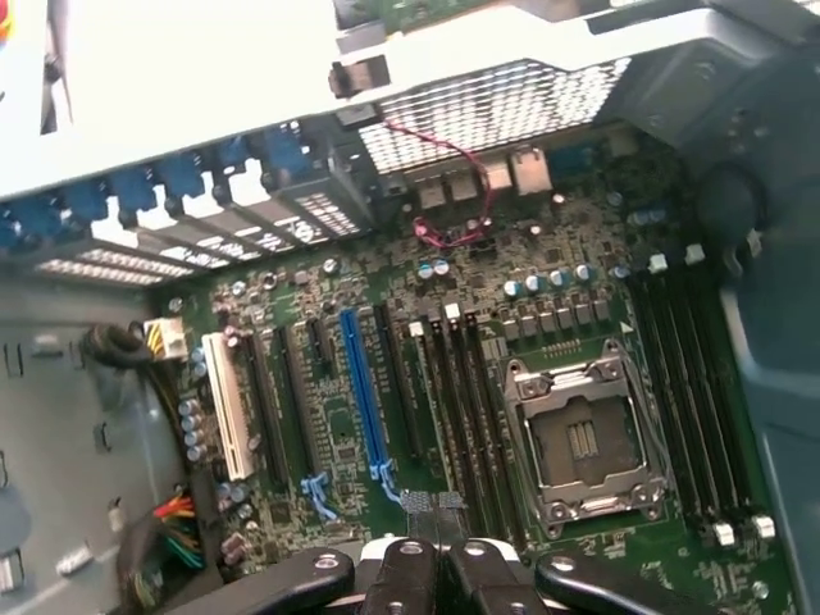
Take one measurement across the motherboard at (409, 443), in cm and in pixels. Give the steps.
Real size ≈ 30.6 cm
Opposite edges: (217, 491), (733, 363)
Size in the image = √((733 − 217)² + (491 − 363)²) = 532 px
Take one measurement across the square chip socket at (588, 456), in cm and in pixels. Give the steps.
Real size ≈ 8.5 cm
Opposite edges: (571, 365), (600, 516)
Size in the image = √((600 − 571)² + (516 − 365)²) = 154 px
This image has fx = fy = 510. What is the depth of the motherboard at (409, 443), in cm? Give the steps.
Depth = focal length × real size / size in the image = 510 × 30.6 / 532 = 29.3 cm
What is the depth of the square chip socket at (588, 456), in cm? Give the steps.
Depth = focal length × real size / size in the image = 510 × 8.5 / 154 = 28.1 cm
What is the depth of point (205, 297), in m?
0.312
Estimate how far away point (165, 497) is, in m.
0.286
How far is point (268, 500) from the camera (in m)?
0.303
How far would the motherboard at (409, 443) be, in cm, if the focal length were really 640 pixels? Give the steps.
Depth = focal length × real size / size in the image = 640 × 30.6 / 532 = 36.8 cm
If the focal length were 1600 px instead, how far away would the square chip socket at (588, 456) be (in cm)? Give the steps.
Depth = focal length × real size / size in the image = 1600 × 8.5 / 154 = 88.3 cm
